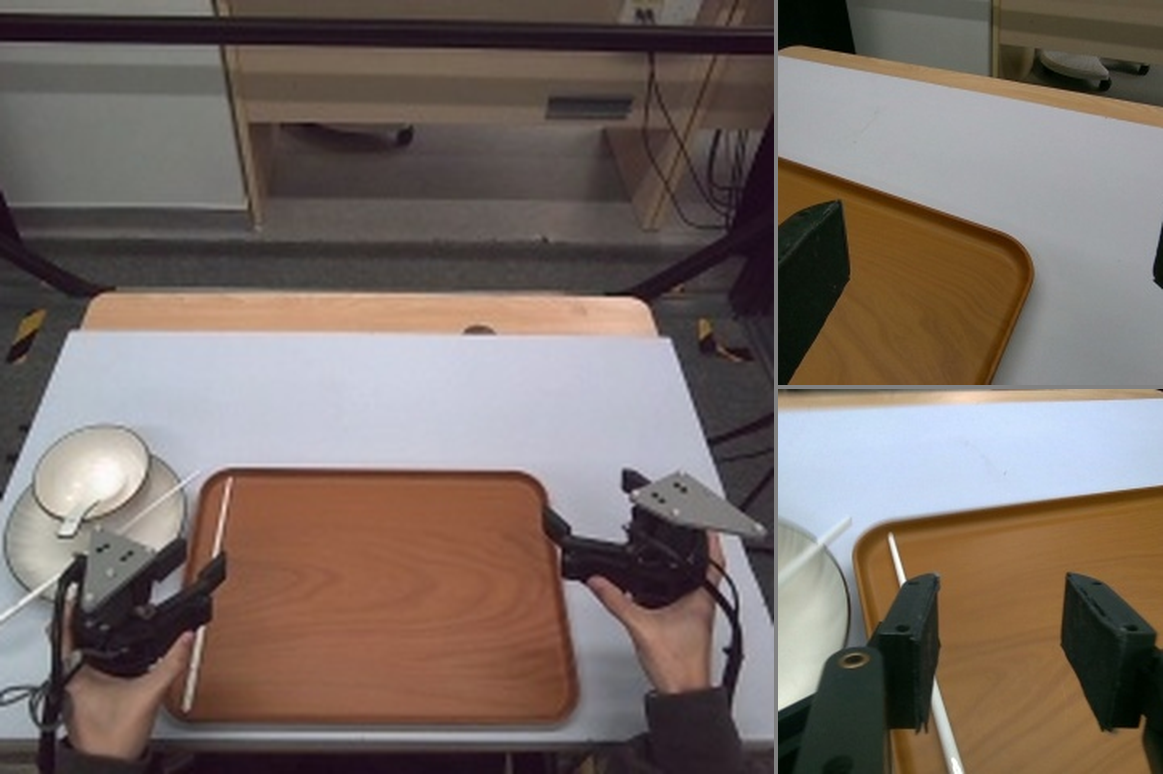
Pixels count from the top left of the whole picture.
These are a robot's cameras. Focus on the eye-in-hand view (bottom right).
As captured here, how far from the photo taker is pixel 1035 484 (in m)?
0.324

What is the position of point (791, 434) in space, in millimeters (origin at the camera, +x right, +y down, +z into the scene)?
(-174, -143, 333)

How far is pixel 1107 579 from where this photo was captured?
24.9 centimetres

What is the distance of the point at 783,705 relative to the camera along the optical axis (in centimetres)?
15.9

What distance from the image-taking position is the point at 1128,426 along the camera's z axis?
1.469 ft

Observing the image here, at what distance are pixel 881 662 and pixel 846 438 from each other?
0.332 metres

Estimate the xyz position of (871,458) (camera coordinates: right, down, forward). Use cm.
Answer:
(-9.2, -11.4, 32.0)

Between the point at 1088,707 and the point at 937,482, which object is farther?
the point at 937,482

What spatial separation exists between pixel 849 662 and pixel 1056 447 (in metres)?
0.372

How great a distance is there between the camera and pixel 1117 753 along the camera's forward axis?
169 mm

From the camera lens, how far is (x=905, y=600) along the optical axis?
0.293 feet

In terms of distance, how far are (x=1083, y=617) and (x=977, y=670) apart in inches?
4.30

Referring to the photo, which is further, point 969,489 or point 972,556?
point 969,489

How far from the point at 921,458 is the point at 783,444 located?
129 millimetres

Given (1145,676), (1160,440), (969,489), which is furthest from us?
(1160,440)

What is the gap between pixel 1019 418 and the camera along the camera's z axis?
421 millimetres

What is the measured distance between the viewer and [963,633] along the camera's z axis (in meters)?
0.203
